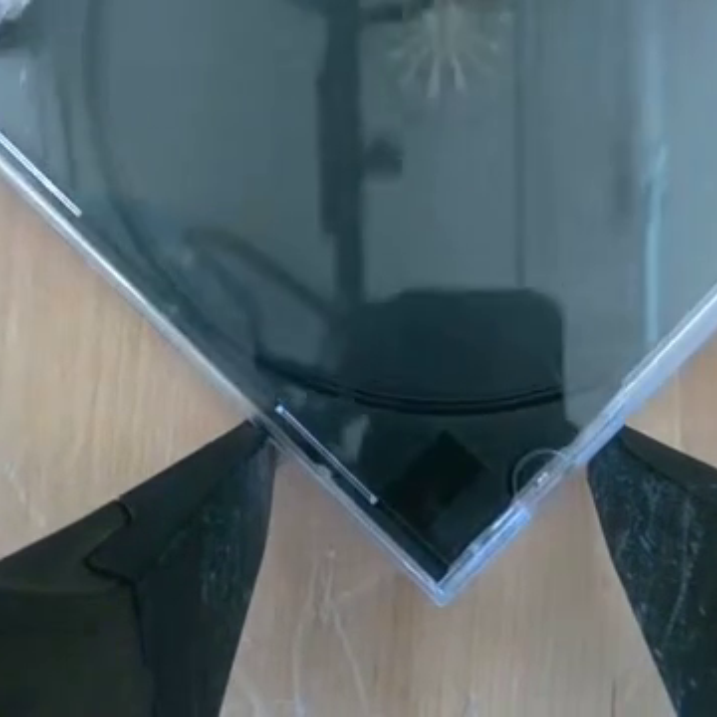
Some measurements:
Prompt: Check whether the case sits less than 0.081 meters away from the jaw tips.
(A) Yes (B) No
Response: A

